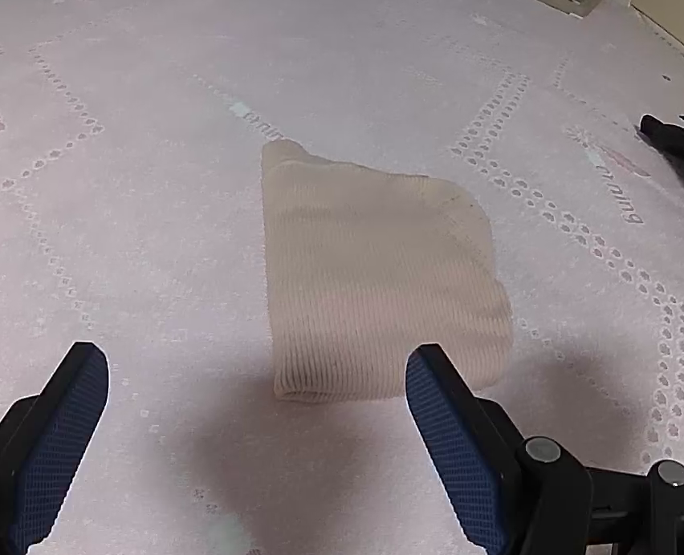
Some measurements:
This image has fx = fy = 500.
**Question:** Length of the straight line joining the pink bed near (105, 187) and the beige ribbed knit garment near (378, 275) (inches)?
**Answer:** 12.6 inches.

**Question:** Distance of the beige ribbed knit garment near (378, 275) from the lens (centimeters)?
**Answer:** 40.8 centimeters.

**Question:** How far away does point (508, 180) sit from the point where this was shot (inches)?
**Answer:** 24.2 inches.

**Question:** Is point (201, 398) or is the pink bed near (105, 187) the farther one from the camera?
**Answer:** The pink bed near (105, 187).

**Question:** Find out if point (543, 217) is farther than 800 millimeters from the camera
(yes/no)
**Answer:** No.

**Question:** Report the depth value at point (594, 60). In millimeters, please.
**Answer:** 1008 millimeters.

